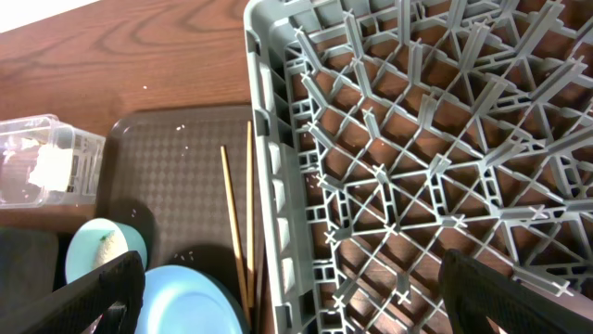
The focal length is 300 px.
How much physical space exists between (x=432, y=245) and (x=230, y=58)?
37.1cm

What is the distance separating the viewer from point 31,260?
1.697 ft

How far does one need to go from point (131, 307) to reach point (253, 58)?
0.280 meters

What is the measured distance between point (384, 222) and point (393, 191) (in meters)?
0.035

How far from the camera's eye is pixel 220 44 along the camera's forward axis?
1.525 feet

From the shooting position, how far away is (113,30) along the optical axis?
22.03 inches

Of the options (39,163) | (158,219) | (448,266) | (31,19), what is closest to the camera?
(448,266)

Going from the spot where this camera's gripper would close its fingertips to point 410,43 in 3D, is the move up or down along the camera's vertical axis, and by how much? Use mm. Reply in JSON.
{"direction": "up", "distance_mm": 145}

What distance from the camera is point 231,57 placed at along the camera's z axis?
45.4 cm

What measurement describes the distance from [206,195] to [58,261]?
0.290 meters

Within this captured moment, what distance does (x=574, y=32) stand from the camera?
0.957ft

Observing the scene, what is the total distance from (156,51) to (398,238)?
48.1 centimetres

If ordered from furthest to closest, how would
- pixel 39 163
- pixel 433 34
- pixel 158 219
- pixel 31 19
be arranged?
pixel 31 19, pixel 39 163, pixel 158 219, pixel 433 34

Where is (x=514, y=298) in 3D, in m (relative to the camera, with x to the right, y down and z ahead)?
(0.048, 0.029, 0.065)

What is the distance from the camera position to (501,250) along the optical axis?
28.8cm

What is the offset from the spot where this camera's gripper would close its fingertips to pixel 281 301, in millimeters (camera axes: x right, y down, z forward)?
(-11, 86, 171)

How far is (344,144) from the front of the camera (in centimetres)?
36.3

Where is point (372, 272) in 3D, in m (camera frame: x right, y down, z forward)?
(0.087, 0.117, 0.328)

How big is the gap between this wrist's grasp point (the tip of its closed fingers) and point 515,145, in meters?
0.227

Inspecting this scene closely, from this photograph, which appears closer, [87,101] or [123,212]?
[123,212]

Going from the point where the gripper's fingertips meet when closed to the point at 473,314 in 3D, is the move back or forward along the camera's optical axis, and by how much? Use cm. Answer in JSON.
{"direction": "back", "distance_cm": 2.2}

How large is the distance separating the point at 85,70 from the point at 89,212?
0.273 m

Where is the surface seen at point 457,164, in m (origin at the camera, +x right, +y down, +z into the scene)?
(0.169, -0.001, 0.309)

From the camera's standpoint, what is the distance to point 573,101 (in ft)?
0.941

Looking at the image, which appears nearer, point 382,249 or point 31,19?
point 382,249

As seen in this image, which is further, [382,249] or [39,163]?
[39,163]

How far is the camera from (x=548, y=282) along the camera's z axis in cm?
21.9
